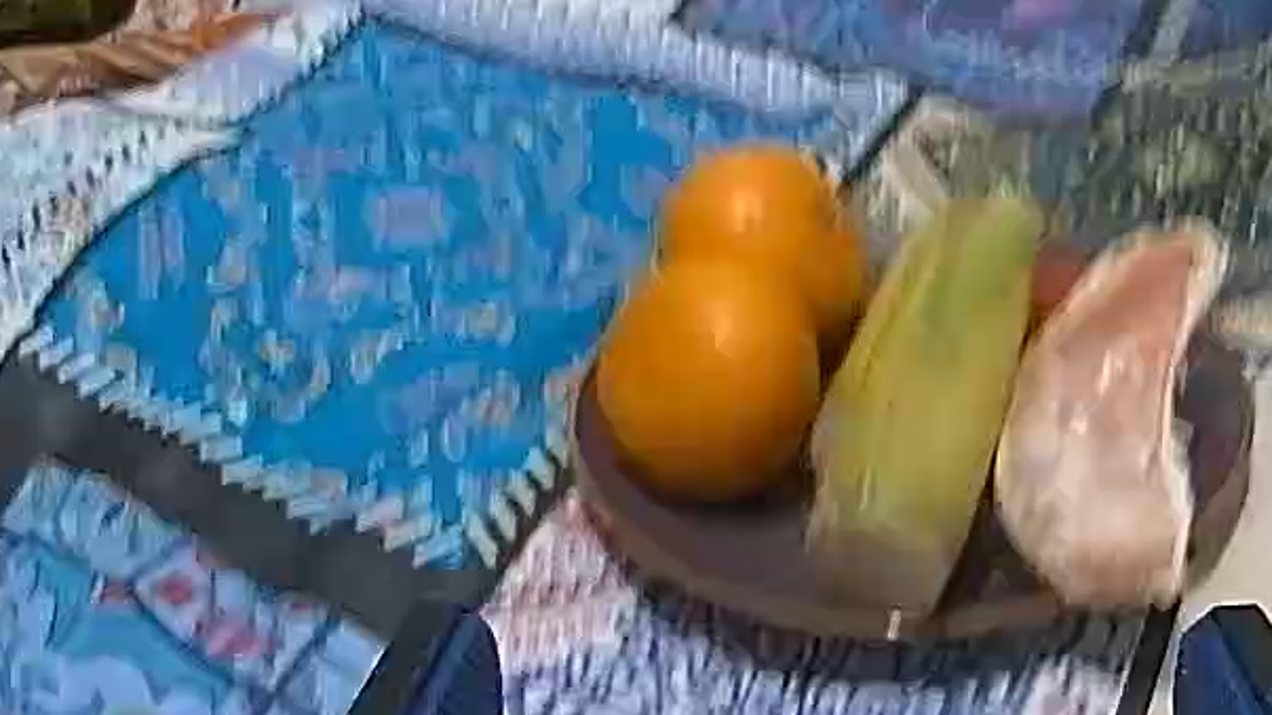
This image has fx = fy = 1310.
Operator: what's the camera-frame offset from the dark round plate at pixel [741, 574] to the peeled pink citrus segment at pixel [1108, 427] (left/right, up/down, forward/back)? Use millimeters. Positive means left and down and forward.
Robot: -88, -38, -15
Operator: To get to the yellow-green elongated fruit at pixel [929, 384], what vertical direction in the photo does the dark round plate at pixel [741, 574] need to move in?
Robot: up
Operator: Does the yellow-green elongated fruit at pixel [929, 384] have to shift right or left so it's in the horizontal middle of the photo?
Robot: left
Operator: Would the peeled pink citrus segment be too wide for fingers opened to 30 millimetres?
Robot: yep
